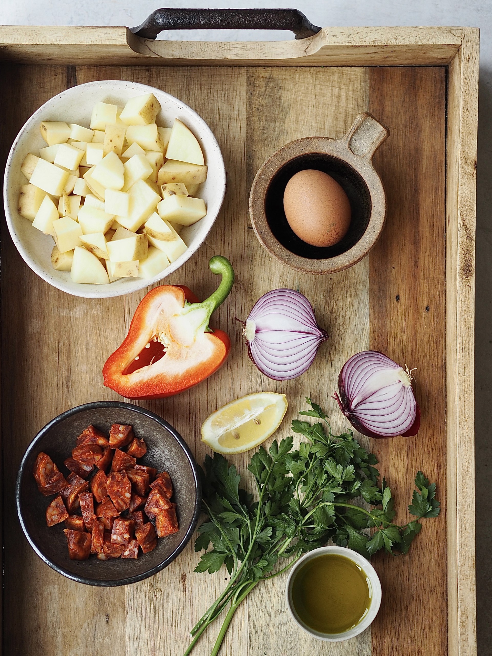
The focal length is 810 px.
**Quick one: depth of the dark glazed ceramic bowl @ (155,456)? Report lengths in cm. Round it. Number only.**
61

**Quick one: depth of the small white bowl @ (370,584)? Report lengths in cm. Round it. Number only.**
59

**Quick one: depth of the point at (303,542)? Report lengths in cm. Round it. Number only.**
59

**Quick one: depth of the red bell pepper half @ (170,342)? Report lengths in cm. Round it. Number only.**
59

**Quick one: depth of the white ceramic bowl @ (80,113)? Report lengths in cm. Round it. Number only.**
59

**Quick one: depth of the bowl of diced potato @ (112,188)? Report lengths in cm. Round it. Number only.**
57

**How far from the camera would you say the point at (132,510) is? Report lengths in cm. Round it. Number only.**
59

